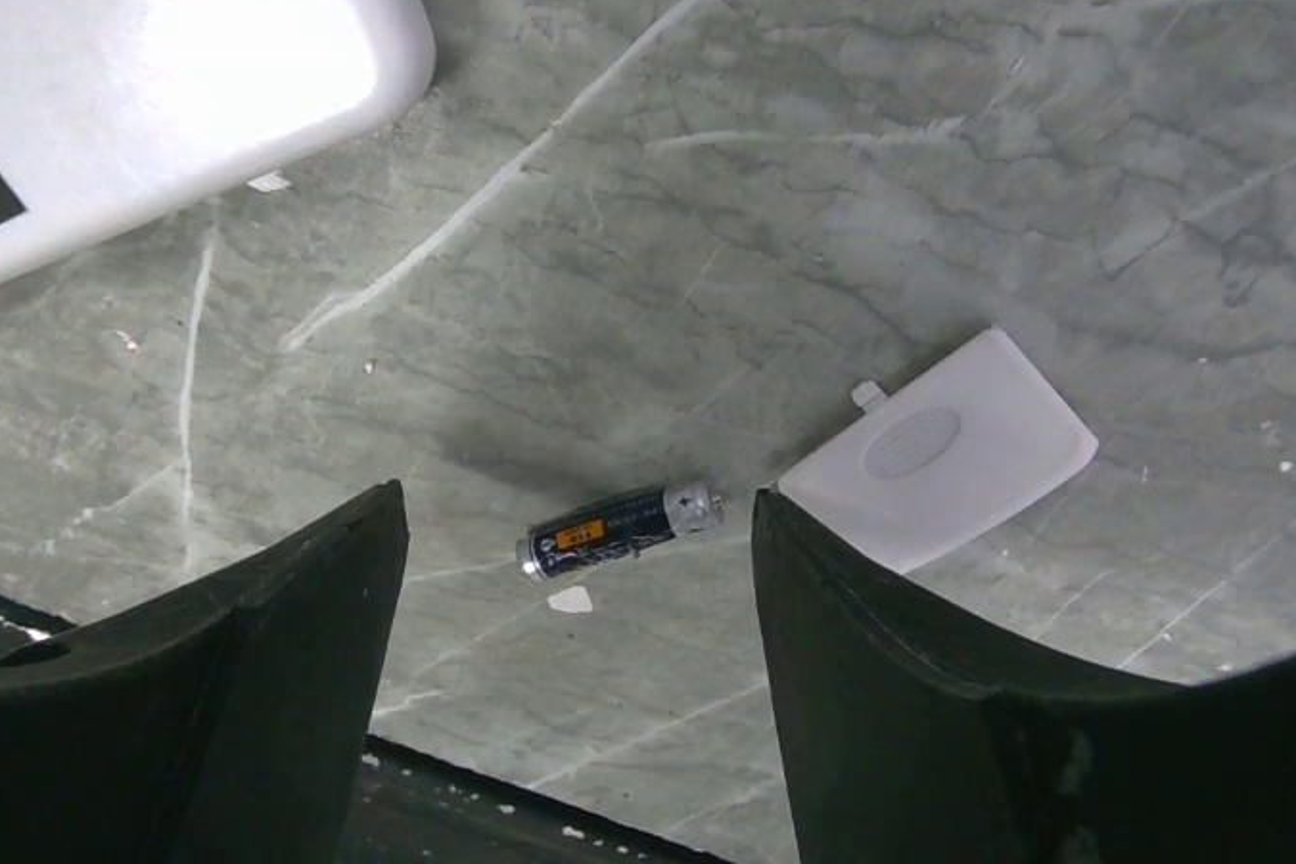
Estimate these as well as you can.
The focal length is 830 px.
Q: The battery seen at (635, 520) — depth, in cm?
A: 16 cm.
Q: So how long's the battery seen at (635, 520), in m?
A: 0.04 m.
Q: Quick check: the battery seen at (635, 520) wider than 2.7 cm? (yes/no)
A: No.
